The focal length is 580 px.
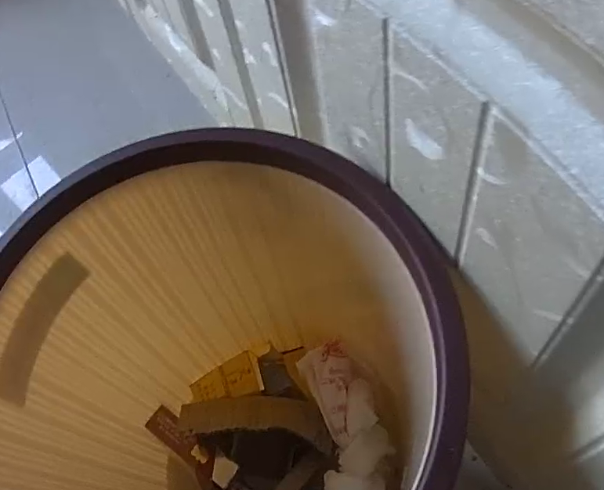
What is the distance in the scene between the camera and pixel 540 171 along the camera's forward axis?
14.6cm

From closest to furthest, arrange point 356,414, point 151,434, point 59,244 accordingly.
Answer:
point 59,244, point 356,414, point 151,434

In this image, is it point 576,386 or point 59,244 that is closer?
point 576,386

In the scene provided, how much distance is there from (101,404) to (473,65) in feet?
1.042

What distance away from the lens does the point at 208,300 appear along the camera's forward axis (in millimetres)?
388

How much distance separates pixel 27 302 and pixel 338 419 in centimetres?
21.6

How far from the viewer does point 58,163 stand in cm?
66.4

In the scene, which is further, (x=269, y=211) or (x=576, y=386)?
(x=269, y=211)

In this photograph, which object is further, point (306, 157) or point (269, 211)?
point (269, 211)

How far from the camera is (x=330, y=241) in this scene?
0.302 metres

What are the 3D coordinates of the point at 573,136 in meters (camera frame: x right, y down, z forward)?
(0.063, -0.029, 0.127)

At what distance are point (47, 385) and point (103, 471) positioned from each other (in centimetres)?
7.8

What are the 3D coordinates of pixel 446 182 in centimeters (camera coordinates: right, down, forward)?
(5.0, -2.3, 20.1)

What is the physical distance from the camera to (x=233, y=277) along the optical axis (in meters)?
0.373

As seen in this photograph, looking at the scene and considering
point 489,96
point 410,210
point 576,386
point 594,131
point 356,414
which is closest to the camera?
point 594,131

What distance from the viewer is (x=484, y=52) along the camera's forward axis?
142 mm

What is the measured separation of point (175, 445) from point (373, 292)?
0.213 metres

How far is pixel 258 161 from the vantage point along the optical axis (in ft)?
0.922

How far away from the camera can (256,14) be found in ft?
0.928

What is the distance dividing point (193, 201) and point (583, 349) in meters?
0.212

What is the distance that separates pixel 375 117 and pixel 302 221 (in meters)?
0.089

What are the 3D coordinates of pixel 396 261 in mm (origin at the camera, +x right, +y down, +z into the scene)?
(41, 7, 251)

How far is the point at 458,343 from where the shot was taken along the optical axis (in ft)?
0.690
